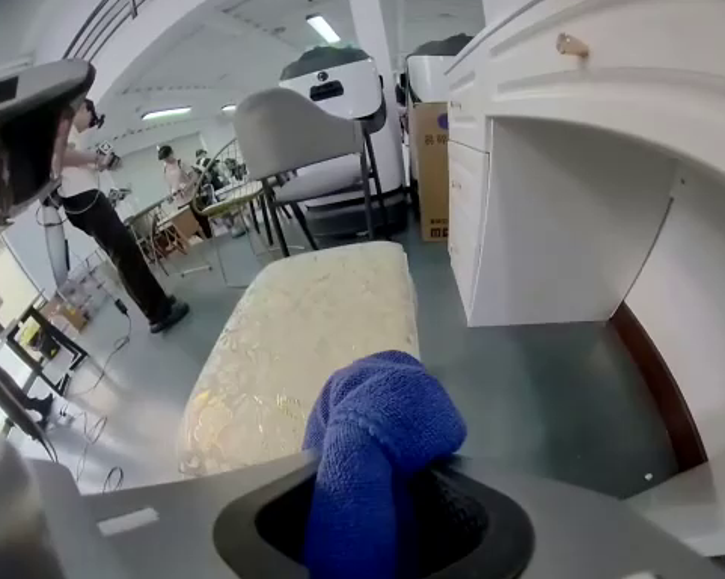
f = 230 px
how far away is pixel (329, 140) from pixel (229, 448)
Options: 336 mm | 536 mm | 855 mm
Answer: 855 mm
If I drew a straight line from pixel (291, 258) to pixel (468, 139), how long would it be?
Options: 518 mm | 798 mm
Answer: 518 mm
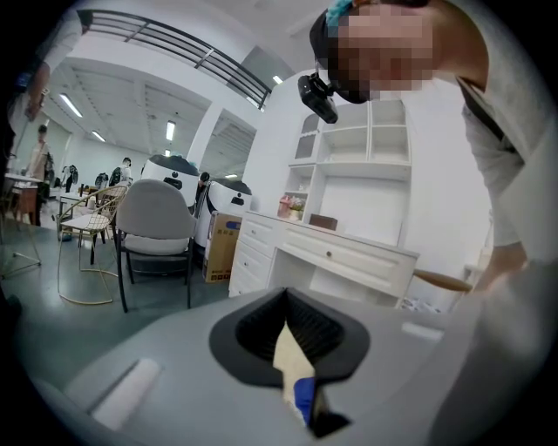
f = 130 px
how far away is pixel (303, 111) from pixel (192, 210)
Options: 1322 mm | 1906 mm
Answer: 1906 mm
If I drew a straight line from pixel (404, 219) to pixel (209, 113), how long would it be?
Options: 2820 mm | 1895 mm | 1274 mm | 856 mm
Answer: 2820 mm
